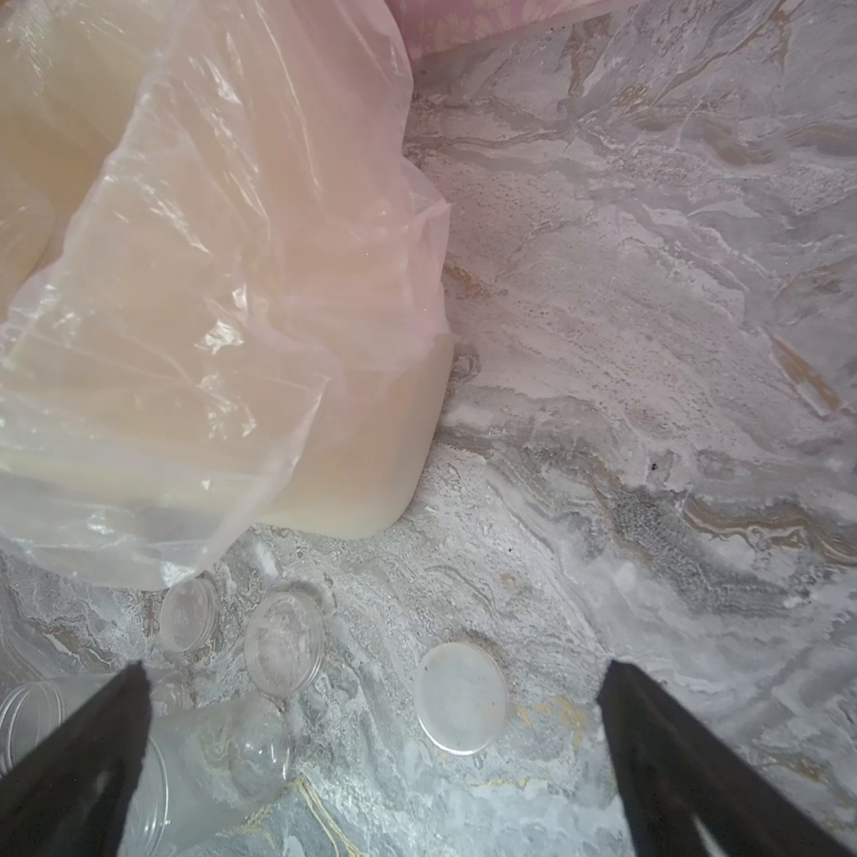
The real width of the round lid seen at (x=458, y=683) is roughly 5.7cm.
